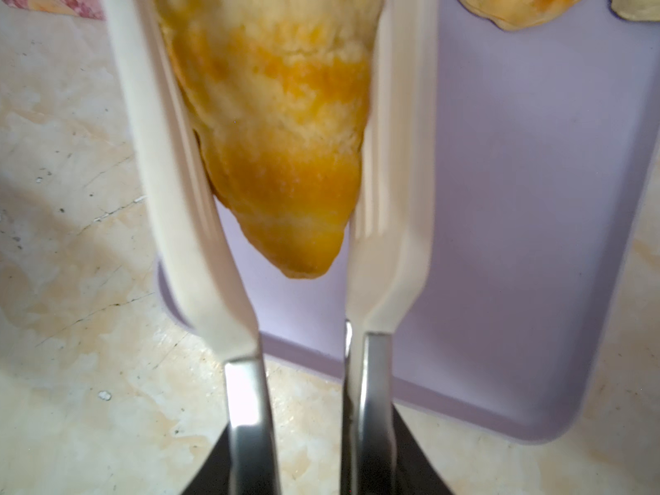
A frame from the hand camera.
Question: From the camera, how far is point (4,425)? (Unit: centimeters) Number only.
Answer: 15.6

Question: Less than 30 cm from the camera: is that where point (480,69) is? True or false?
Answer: True

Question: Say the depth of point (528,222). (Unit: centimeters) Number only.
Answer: 18.6

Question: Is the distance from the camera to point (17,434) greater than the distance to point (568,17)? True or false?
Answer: False

